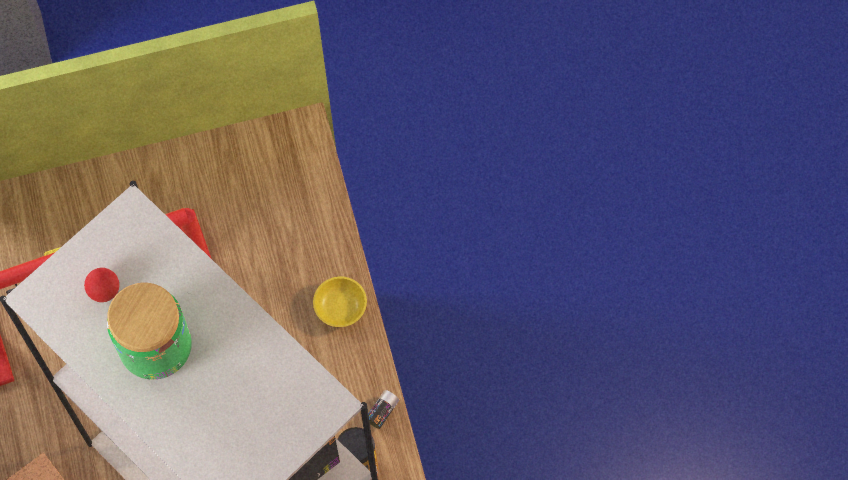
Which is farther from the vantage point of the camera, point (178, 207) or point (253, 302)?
point (178, 207)

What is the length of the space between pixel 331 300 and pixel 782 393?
47.14 inches

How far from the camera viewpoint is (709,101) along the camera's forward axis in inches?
161.19

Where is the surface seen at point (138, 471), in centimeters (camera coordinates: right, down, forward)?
(-40.2, 32.6, 291.1)

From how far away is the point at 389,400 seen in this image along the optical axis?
115.19 inches

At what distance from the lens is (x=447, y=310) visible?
12.929 feet

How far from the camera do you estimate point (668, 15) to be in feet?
13.670

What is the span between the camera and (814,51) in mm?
4131

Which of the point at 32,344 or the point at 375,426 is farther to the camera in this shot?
the point at 375,426

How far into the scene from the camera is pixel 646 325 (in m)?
3.923

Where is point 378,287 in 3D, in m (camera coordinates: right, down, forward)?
(-0.087, 0.091, 3.961)

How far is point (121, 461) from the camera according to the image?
2917mm

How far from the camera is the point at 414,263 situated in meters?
3.978

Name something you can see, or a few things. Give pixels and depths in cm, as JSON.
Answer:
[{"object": "bowl", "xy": [340, 301], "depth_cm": 300.5}, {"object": "jar", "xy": [149, 331], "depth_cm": 224.5}]

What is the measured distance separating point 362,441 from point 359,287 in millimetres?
288

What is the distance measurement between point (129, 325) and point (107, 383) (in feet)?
0.387

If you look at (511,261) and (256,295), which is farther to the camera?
(511,261)

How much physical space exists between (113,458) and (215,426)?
64.5cm
